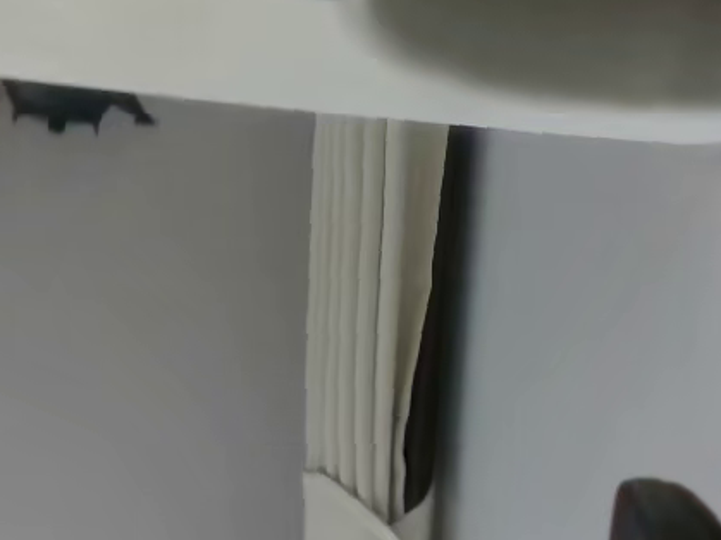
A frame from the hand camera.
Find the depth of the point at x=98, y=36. 513 millimeters
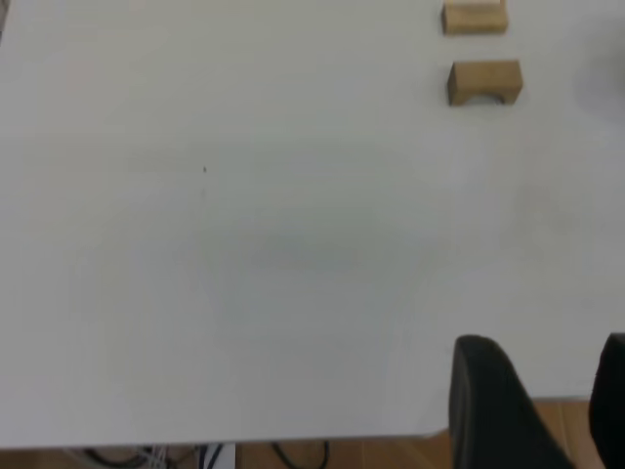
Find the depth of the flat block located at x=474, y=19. 609 millimeters
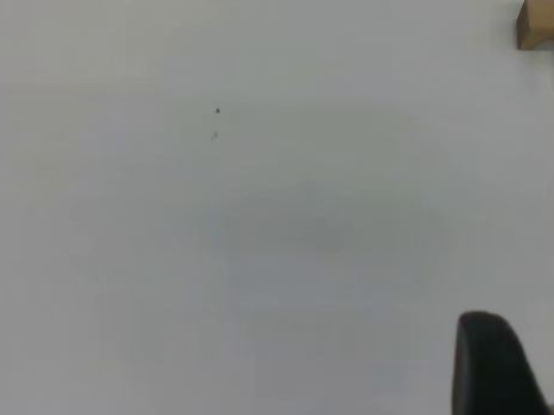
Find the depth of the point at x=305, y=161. 536 millimeters
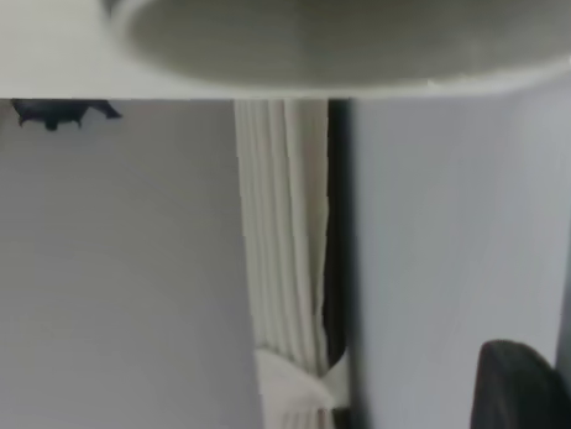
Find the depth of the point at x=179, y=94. 643 millimeters
